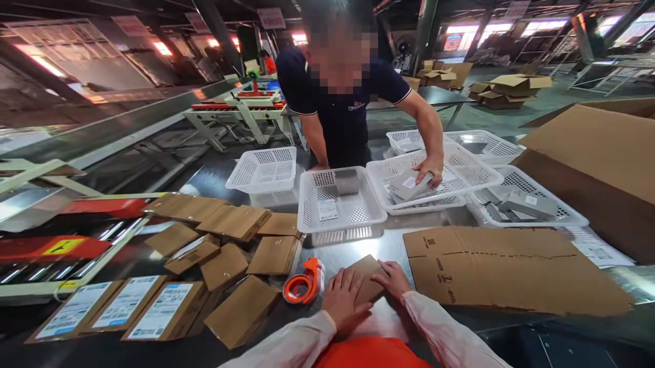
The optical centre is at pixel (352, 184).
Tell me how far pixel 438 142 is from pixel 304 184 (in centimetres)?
59.3

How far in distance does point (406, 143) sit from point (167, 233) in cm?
132.7

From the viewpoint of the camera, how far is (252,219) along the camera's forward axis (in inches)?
23.39

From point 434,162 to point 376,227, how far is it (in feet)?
1.316

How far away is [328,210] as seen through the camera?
727 millimetres

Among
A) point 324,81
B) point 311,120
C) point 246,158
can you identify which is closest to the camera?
point 324,81

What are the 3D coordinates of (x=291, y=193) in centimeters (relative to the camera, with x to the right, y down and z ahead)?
(-33.0, 6.2, 88.6)

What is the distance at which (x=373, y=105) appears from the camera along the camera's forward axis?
221.0 cm

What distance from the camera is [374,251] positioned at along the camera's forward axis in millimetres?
2042

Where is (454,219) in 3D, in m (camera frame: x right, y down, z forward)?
(0.475, 0.210, 0.751)

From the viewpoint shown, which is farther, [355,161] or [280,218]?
[355,161]

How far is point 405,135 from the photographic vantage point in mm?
1110

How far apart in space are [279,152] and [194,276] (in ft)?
2.747

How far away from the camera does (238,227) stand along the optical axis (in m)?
0.570

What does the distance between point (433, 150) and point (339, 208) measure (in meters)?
0.493

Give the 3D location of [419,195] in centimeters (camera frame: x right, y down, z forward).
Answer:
(27.6, 5.4, 66.5)

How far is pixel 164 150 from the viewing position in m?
2.509

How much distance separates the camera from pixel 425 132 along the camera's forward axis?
622mm

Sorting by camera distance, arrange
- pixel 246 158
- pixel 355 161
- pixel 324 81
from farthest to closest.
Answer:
pixel 355 161, pixel 246 158, pixel 324 81

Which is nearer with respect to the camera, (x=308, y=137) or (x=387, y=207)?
(x=387, y=207)

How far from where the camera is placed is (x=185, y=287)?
1.528ft

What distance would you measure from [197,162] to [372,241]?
294.4 cm
